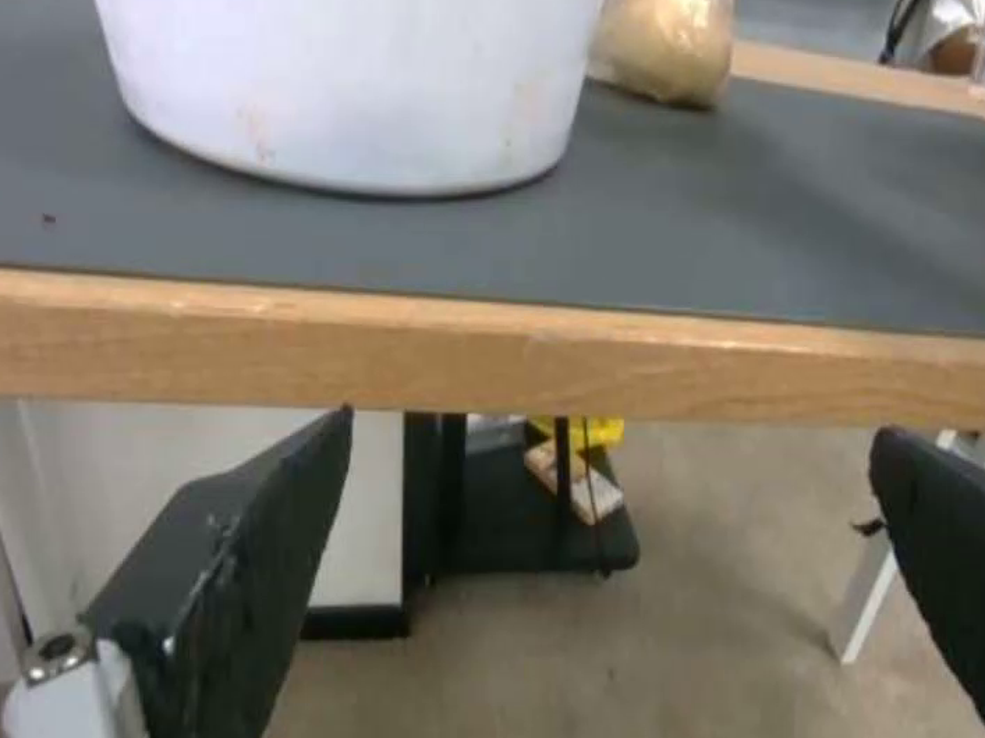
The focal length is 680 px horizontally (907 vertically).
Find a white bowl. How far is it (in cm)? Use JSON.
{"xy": [348, 56], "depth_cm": 22.3}
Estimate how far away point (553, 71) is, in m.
0.268
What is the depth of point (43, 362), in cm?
19.4
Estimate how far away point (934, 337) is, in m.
0.264
